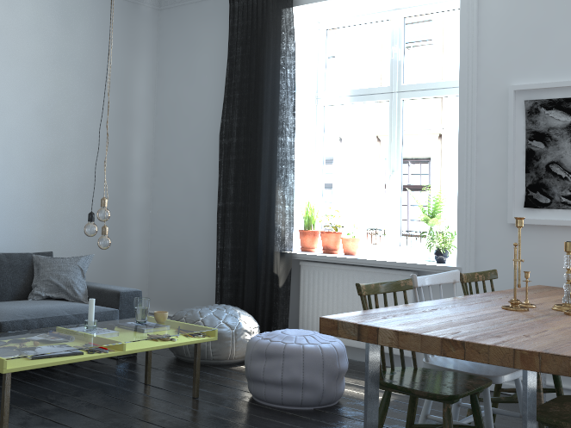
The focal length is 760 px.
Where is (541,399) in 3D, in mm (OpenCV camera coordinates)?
(1215, 875, 3793)

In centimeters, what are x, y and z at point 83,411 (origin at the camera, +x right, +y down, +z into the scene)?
(-109, 105, 411)

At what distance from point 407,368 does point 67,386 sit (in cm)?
223

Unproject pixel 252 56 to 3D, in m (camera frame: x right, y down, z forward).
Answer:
(-0.27, -1.30, 6.19)

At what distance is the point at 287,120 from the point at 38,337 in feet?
20.2

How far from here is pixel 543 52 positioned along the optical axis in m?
4.86

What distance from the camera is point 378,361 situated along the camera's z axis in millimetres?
2971

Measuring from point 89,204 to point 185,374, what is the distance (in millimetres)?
2156

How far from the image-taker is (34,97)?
6.10 metres

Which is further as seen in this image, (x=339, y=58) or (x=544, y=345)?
(x=339, y=58)

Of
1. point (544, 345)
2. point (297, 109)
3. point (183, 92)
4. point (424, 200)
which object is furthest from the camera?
point (183, 92)

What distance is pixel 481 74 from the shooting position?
16.8ft

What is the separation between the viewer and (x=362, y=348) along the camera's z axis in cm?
571

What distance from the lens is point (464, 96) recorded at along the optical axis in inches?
203

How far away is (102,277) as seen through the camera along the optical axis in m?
6.73

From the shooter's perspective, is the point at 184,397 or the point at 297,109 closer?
the point at 184,397

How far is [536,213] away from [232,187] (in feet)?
8.06

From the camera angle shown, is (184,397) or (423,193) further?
(423,193)

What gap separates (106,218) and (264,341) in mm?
1173

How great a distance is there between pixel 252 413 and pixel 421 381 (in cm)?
136

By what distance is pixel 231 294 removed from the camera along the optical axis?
20.6 feet

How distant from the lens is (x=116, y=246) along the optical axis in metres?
6.85

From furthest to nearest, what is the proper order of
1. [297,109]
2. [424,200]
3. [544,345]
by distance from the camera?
[297,109]
[424,200]
[544,345]
